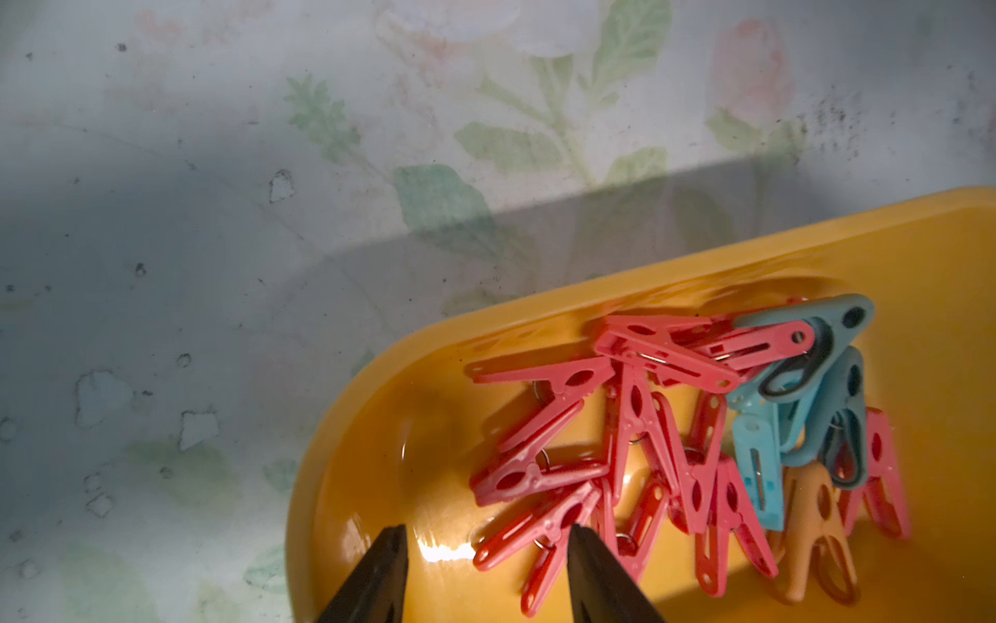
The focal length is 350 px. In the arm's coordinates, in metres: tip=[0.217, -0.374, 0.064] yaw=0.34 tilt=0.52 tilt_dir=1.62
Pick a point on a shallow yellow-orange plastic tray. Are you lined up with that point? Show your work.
Shallow yellow-orange plastic tray: at (399, 448)
Going straight down, the gripper lands at: (469, 465)
Gap right in the image ≈ -0.028 m
Gap up in the image ≈ 0.009 m
Image right, in the arm's axes = (cos(yaw), sin(yaw)) = (cos(0.34), sin(0.34)) = (0.943, 0.333)
Image up, in the arm's axes = (-sin(yaw), cos(yaw)) = (-0.333, 0.943)
Move = gap right × image right + gap up × image up = -0.028 × (0.943, 0.333) + 0.009 × (-0.333, 0.943) = (-0.029, -0.001) m
Target = tip + move = (0.217, -0.374) + (-0.029, -0.001) = (0.188, -0.375) m
Distance to move = √((-0.029)² + (-0.001)²) = 0.029 m
Lined up (within 0.02 m)? 0.029 ≥ 0.02, so no
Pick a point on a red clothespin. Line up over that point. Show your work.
Red clothespin: at (883, 487)
Going straight down, the gripper lands at: (469, 465)
Gap right in the image ≈ 0.183 m
Gap up in the image ≈ -0.013 m
Image right, in the arm's axes = (cos(yaw), sin(yaw)) = (cos(0.34), sin(0.34)) = (0.943, 0.333)
Image up, in the arm's axes = (-sin(yaw), cos(yaw)) = (-0.333, 0.943)
Move = gap right × image right + gap up × image up = 0.183 × (0.943, 0.333) + (-0.013) × (-0.333, 0.943) = (0.177, 0.049) m
Target = tip + move = (0.217, -0.374) + (0.177, 0.049) = (0.394, -0.325) m
Distance to move = √(0.177² + 0.049²) = 0.184 m
Already lined up (within 0.02 m)? 0.184 ≥ 0.02, so no
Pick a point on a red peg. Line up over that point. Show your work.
Red peg: at (576, 379)
Going straight down, the gripper lands at: (469, 465)
Gap right in the image ≈ 0.042 m
Gap up in the image ≈ 0.033 m
Image right, in the arm's axes = (cos(yaw), sin(yaw)) = (cos(0.34), sin(0.34)) = (0.943, 0.333)
Image up, in the arm's axes = (-sin(yaw), cos(yaw)) = (-0.333, 0.943)
Move = gap right × image right + gap up × image up = 0.042 × (0.943, 0.333) + 0.033 × (-0.333, 0.943) = (0.029, 0.045) m
Target = tip + move = (0.217, -0.374) + (0.029, 0.045) = (0.246, -0.329) m
Distance to move = √(0.029² + 0.045²) = 0.054 m
Already lined up (within 0.02 m)? 0.054 ≥ 0.02, so no
